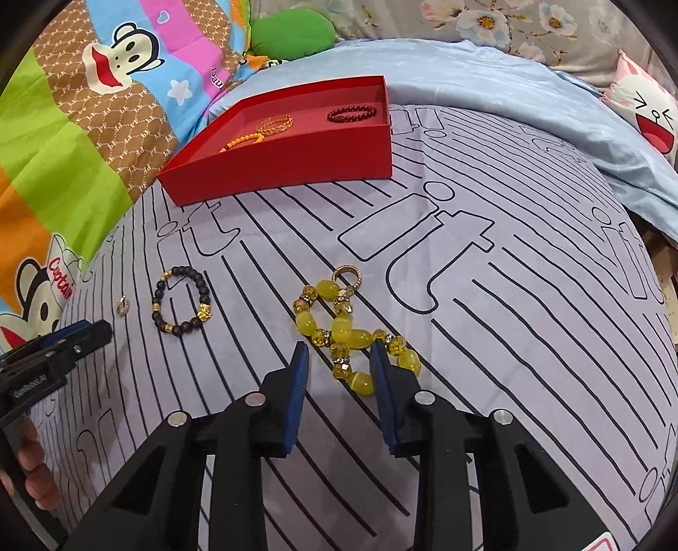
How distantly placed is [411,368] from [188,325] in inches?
5.51

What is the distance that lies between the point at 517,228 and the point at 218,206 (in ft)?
0.857

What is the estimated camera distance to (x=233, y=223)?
0.207 metres

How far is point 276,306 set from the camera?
155mm

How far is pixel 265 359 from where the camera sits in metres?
0.137

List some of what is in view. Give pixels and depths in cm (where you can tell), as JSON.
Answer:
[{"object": "red tray", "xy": [279, 163], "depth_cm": 20.0}, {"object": "light blue sheet", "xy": [508, 85]}, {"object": "yellow bead bracelet", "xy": [339, 331]}, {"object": "black-and-gold bead bracelet", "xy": [182, 300]}, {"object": "small gold ring", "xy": [123, 305]}, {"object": "pink cartoon cushion", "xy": [653, 114]}]

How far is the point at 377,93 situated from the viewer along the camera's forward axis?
318 millimetres

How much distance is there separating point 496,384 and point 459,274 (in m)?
0.067

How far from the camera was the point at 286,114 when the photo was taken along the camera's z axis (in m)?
0.358

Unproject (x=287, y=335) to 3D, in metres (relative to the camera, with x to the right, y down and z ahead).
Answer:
(-0.029, 0.028, 0.143)

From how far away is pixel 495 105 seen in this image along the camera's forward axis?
0.267 meters

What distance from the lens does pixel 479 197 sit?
17.9cm

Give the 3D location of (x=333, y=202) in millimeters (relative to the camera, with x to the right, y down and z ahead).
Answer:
(-5, -64, 198)

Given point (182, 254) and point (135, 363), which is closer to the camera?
point (135, 363)

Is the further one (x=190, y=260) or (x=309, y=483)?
(x=190, y=260)

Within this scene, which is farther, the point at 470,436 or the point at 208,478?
the point at 208,478

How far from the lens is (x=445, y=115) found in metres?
0.280

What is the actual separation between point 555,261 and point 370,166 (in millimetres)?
159
